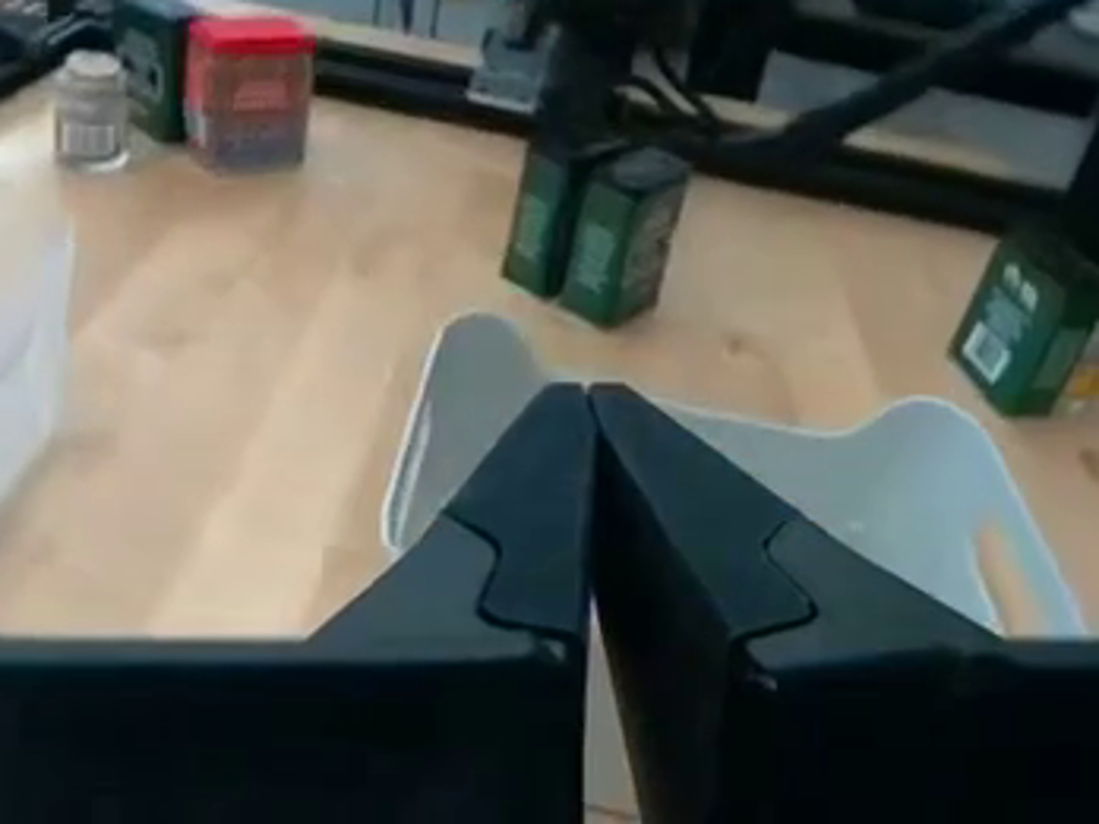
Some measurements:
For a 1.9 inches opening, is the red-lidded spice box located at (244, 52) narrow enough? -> No.
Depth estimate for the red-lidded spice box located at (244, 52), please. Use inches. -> Roughly 22.6 inches from the viewpoint.
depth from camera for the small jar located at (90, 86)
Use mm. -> Somewhere near 558 millimetres.
